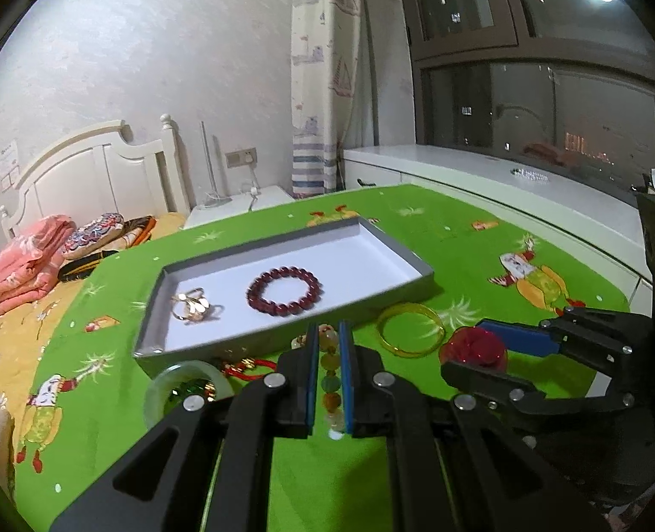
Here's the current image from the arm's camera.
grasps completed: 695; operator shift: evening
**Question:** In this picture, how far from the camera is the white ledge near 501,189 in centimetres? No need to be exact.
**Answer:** 40 cm

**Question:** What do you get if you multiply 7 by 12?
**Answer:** 84

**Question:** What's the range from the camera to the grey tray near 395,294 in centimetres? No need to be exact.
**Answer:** 23 cm

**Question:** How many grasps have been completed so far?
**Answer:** 695 grasps

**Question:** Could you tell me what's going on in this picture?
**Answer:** A black gripper is holding a string of colourful beads over a green patterned cloth, with a tray and other bracelets nearby and a bed and window in the background.

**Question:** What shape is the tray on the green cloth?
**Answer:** The tray is rectangular.

